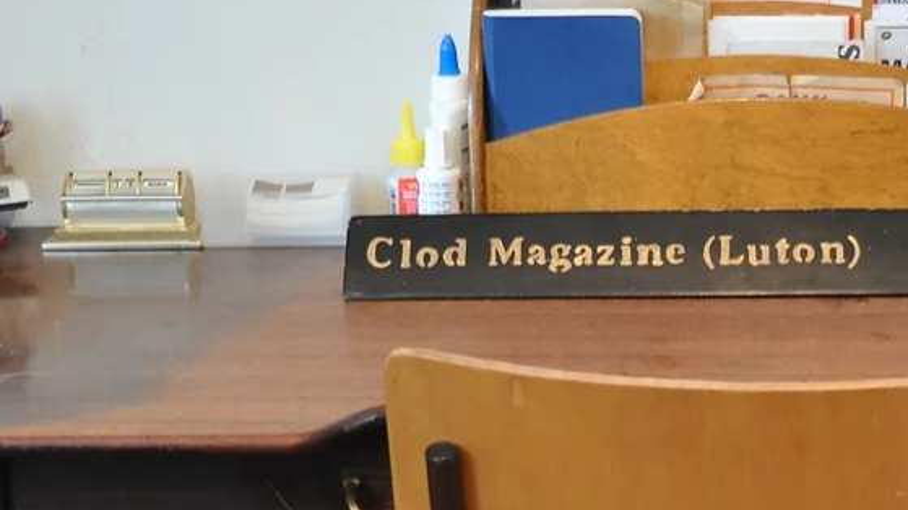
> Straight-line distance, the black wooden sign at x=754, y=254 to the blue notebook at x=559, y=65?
Going straight from the black wooden sign at x=754, y=254 to the blue notebook at x=559, y=65 covers 21 cm.
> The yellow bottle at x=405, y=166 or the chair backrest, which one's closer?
Checking the chair backrest against the yellow bottle at x=405, y=166, the one with less depth is the chair backrest.
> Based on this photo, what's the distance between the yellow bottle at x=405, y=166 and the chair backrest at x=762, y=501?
The segment joining the yellow bottle at x=405, y=166 and the chair backrest at x=762, y=501 has a length of 56 cm.
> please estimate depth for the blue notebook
In camera coordinates, the blue notebook has a depth of 169 cm.
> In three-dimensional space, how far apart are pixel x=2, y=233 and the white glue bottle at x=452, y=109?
Pixel x=2, y=233 and the white glue bottle at x=452, y=109 are 39 cm apart.
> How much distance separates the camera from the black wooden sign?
Measured from the camera, the black wooden sign is 162 cm away.
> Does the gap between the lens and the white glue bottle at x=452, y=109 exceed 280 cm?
No
